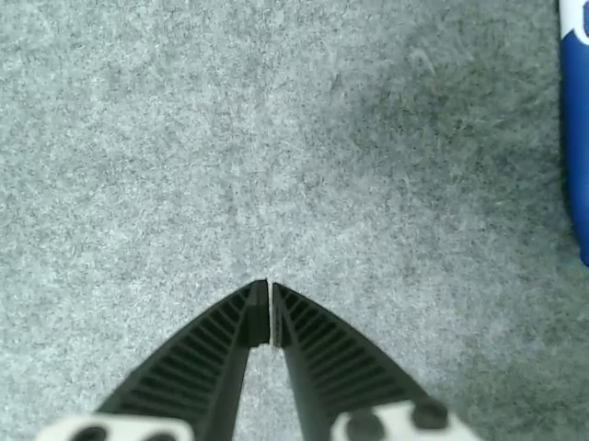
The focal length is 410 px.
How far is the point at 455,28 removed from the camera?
0.628 ft

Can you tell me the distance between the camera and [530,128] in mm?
194

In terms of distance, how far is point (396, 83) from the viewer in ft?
0.647

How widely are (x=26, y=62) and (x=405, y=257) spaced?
0.720 feet

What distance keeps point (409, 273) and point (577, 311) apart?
8.3 centimetres

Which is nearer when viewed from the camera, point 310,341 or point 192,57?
point 310,341

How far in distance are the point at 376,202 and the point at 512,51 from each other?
9.1cm

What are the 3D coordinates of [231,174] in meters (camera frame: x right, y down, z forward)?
(-0.032, -0.024, 0.212)

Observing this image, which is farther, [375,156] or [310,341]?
[375,156]

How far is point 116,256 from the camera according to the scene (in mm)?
224

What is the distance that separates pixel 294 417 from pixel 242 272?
0.083 meters

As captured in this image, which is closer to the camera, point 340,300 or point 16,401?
point 340,300

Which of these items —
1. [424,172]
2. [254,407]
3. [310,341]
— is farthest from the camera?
[254,407]

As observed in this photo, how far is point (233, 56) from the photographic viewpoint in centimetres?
20.3

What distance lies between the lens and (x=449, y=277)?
0.680 ft

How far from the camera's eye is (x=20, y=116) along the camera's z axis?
0.719 feet

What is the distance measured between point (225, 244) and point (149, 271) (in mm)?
45

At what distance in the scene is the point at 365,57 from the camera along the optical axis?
197 mm

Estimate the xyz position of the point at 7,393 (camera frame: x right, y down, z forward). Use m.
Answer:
(-0.169, 0.102, 0.244)

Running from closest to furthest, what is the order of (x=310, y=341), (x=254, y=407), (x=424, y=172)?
(x=310, y=341), (x=424, y=172), (x=254, y=407)

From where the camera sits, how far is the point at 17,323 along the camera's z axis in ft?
0.777

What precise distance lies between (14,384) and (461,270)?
260mm

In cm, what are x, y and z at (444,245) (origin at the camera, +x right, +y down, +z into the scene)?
(7.4, 1.2, 20.5)
